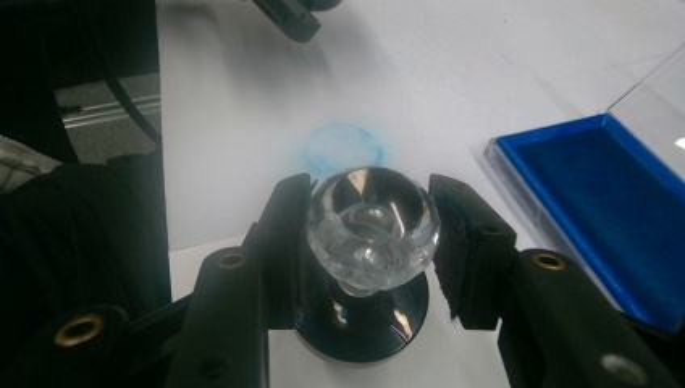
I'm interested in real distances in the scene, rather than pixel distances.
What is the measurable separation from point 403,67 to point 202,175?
16.7 cm

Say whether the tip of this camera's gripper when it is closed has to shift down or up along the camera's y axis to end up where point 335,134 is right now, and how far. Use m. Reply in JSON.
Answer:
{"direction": "up", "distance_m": 0.047}

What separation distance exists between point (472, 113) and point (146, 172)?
24.5 centimetres

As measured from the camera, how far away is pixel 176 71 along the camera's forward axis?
258mm

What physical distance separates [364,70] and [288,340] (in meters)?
0.20

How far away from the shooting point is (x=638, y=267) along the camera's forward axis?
16.4 cm

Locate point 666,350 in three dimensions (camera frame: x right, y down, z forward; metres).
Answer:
(0.057, 0.027, 0.061)

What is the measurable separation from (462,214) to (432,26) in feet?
0.88

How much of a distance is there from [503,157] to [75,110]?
50.24 inches

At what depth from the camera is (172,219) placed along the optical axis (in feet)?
0.62

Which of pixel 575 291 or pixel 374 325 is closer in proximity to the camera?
pixel 575 291

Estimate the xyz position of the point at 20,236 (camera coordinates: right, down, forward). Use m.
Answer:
(-0.191, 0.025, 0.208)

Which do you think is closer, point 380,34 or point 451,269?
point 451,269

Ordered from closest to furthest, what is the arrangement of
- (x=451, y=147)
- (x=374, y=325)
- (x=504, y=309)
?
(x=504, y=309), (x=374, y=325), (x=451, y=147)

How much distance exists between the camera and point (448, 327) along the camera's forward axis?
16.0cm

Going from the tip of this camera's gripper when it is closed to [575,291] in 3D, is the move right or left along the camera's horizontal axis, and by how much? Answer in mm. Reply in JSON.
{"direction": "right", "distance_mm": 33}

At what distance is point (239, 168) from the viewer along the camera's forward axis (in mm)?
208

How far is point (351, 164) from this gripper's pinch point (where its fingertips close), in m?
0.10

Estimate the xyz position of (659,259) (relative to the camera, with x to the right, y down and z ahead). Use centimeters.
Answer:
(15.3, 3.1, 16.7)

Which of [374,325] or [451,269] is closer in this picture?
[451,269]

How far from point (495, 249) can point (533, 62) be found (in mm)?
262

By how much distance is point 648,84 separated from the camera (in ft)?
0.87

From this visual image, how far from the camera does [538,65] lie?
0.28 metres

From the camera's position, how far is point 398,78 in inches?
10.25

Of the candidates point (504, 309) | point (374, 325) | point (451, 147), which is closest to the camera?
point (504, 309)

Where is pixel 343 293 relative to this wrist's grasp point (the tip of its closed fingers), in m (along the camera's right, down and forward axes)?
(-0.008, 0.024, 0.003)

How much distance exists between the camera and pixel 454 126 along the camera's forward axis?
234 millimetres
